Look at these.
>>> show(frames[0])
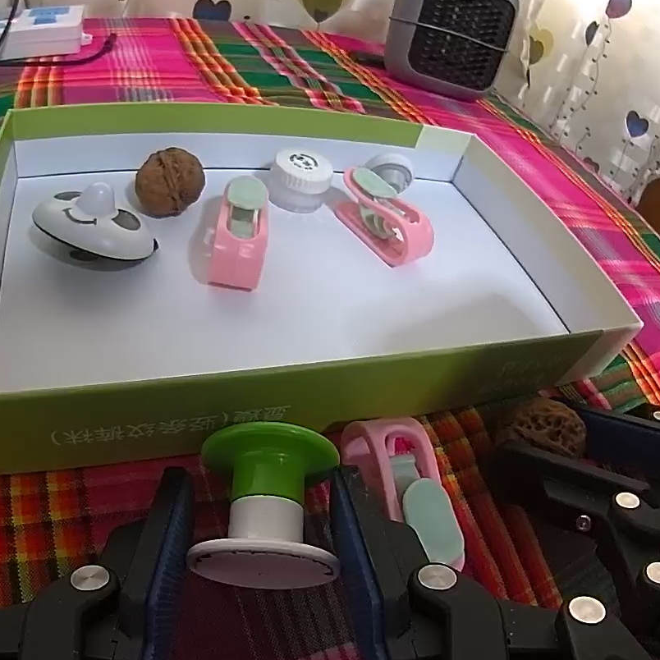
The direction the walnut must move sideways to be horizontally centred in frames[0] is right.
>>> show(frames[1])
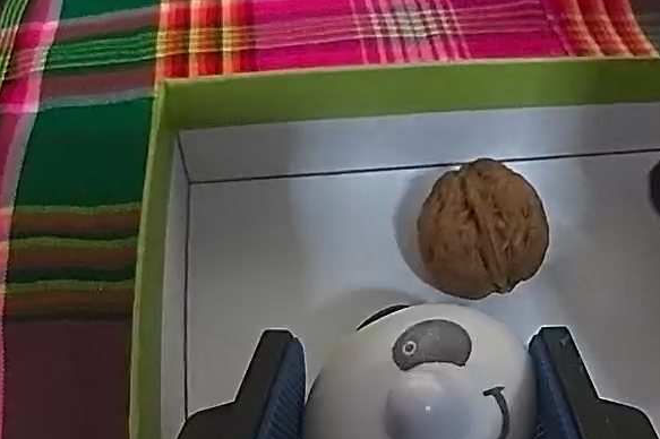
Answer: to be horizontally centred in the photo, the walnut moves left.
